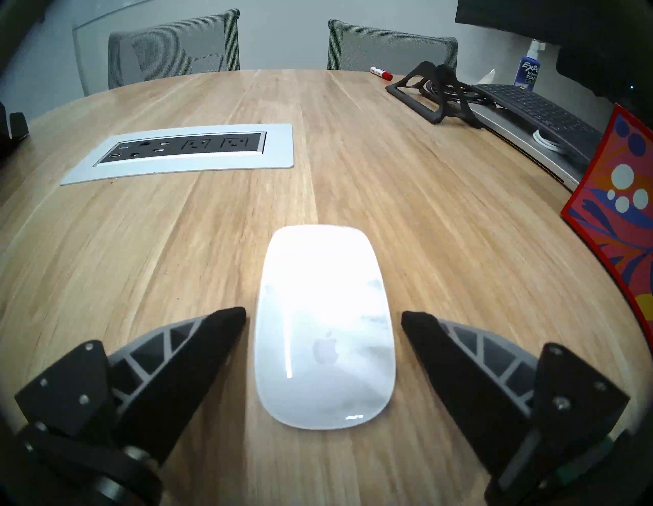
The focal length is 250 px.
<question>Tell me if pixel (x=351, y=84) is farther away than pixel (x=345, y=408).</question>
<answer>Yes</answer>
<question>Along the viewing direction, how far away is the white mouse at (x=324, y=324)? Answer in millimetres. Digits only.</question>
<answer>101</answer>
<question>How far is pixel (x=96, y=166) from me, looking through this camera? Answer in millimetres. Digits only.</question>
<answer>223</answer>
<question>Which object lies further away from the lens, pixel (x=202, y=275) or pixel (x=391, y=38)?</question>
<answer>pixel (x=391, y=38)</answer>
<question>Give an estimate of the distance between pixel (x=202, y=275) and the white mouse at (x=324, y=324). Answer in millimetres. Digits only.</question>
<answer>78</answer>
